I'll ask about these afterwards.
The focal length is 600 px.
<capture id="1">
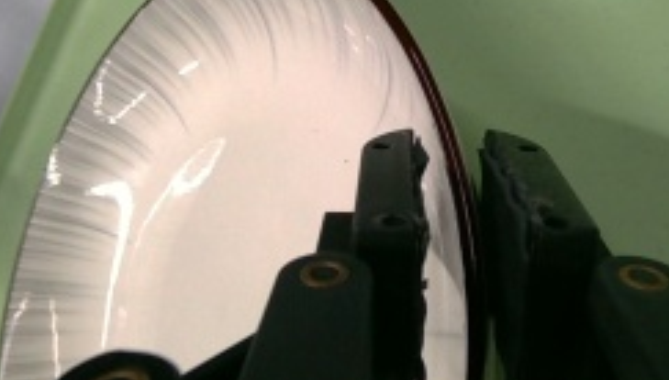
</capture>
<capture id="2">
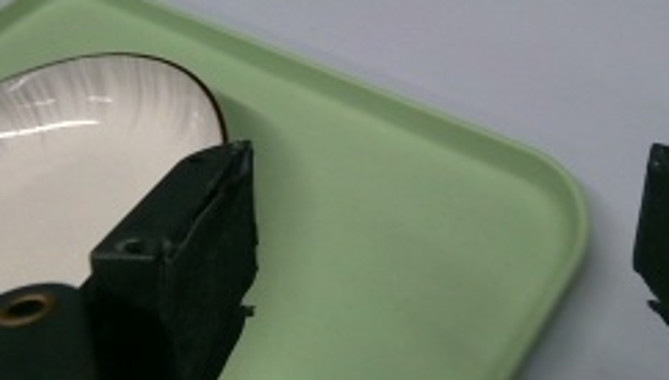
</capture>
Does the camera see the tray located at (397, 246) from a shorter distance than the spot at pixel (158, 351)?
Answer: no
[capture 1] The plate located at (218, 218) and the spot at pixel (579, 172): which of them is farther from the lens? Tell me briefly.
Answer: The plate located at (218, 218) is farther.
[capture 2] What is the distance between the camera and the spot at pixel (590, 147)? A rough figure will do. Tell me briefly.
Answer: 22 centimetres or so.
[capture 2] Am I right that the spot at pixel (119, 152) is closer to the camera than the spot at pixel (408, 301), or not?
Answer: no
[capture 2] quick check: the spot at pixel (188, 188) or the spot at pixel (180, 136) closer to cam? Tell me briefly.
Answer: The spot at pixel (188, 188) sits closer.
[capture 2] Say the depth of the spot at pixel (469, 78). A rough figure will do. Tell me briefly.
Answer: Approximately 26 centimetres.
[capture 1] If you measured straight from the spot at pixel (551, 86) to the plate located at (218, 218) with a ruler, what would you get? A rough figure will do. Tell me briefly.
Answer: They're about 11 centimetres apart.
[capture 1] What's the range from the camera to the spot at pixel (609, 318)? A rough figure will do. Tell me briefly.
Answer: Its depth is about 6 centimetres.
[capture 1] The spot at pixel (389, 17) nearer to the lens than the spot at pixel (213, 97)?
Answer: yes
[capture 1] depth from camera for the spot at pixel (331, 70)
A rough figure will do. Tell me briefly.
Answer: I'd estimate 16 centimetres.
